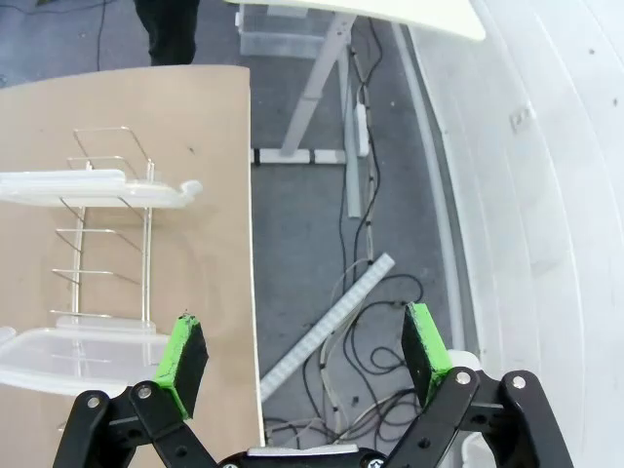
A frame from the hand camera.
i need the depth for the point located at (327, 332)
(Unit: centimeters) 129.4 cm, roughly.
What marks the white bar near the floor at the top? It has dark bands across it.
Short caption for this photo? Robot gripper beside a table with a wire rack
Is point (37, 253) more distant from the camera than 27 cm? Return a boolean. True
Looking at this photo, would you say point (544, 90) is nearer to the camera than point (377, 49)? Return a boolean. True
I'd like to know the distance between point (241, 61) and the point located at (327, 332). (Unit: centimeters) Estimated: 127.6 cm.
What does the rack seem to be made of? It seems to be made of thin metal wire.
